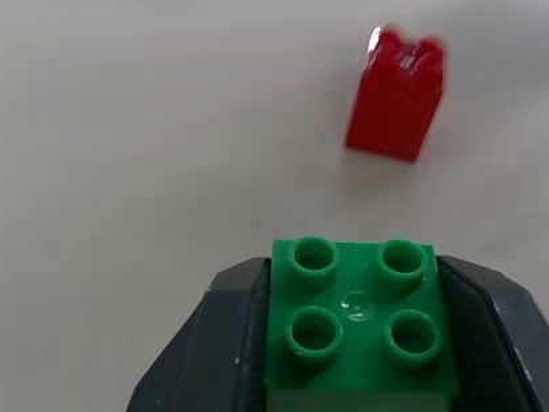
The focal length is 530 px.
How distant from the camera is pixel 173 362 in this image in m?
0.065

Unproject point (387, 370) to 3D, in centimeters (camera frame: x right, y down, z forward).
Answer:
(1.7, 2.5, 7.7)

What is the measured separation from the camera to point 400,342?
8.1cm

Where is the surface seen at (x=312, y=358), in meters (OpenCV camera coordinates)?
(0.006, 0.022, 0.075)

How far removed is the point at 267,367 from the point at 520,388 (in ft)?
0.119

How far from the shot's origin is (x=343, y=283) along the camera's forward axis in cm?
8.8

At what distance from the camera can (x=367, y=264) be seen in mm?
91

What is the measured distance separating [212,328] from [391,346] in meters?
0.026

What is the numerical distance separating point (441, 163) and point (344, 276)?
13.8 centimetres

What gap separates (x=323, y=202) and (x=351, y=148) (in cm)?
3.2

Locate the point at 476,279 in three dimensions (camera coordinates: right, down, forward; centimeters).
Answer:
(3.1, 1.1, 7.8)

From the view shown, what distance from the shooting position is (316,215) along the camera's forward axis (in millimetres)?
193

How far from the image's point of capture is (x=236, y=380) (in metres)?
0.061

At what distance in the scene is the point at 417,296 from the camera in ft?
0.283

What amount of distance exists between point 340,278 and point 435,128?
155 mm

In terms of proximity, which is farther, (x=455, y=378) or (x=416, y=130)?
(x=416, y=130)

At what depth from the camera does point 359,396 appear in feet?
0.249

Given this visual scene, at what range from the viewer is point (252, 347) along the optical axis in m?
0.068

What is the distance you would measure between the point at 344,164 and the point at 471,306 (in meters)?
0.140
